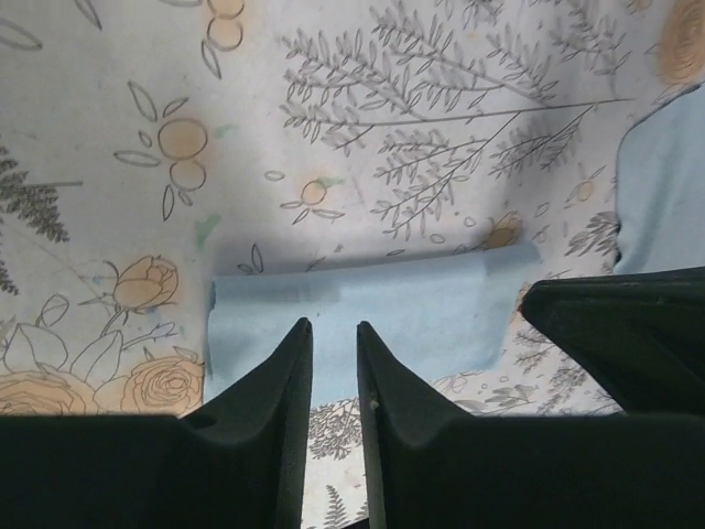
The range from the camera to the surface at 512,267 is 21 centimeters.
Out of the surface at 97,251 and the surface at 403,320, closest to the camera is the surface at 97,251.
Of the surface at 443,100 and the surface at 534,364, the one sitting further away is the surface at 534,364.
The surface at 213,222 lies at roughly 14 centimeters from the camera.
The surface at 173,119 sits 12 centimeters from the camera.
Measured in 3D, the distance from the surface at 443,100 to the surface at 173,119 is 9 centimeters.
